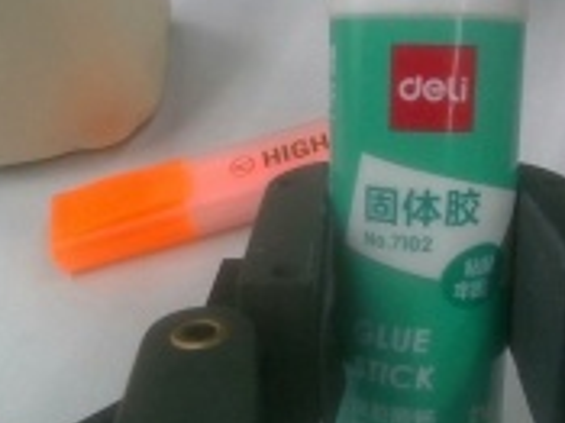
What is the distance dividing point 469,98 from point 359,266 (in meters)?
0.023

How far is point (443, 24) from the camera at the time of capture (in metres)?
0.078

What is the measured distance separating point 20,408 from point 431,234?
142mm

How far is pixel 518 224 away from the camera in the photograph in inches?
3.33

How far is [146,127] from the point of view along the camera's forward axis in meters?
0.236

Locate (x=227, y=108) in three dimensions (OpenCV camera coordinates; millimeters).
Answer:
(-18, -34, 233)

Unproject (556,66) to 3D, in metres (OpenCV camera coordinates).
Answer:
(0.087, -0.046, 0.212)

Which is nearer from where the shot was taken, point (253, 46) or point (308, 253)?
point (308, 253)

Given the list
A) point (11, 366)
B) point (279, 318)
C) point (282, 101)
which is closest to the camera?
point (279, 318)

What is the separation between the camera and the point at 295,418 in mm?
72

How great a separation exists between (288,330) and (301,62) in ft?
0.591

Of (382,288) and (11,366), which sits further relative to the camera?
(11,366)

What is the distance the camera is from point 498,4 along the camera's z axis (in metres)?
0.079

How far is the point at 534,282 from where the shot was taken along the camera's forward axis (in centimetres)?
7.7

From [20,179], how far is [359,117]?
17.9 centimetres

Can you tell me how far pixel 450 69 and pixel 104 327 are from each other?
0.141m

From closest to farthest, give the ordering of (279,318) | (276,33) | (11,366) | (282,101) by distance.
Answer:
1. (279,318)
2. (11,366)
3. (282,101)
4. (276,33)

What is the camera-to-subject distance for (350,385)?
0.288 ft

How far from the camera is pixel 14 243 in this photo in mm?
219

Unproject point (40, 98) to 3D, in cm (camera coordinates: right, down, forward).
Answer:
(-6.8, -3.2, 20.4)

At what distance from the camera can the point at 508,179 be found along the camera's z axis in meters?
0.082

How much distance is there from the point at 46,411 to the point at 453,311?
5.28 inches

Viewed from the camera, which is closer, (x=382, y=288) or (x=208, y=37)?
(x=382, y=288)
